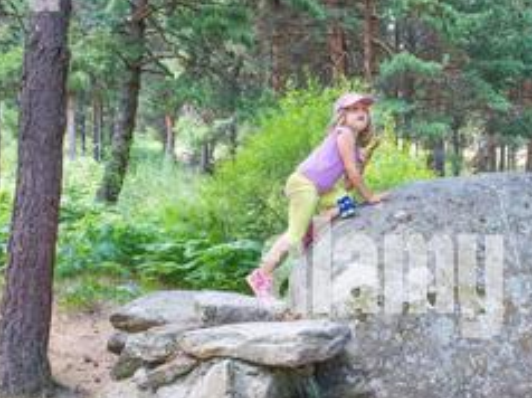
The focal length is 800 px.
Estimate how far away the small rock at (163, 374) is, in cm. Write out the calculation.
Edges: (139, 386), (196, 359)
Real size ~ 33.7 cm
Size in the image = sqrt((196 - 139)**2 + (386 - 359)**2) = 63 px
Depth = focal length * real size / size in the image = 800 * 33.7 / 63 = 427.9 cm
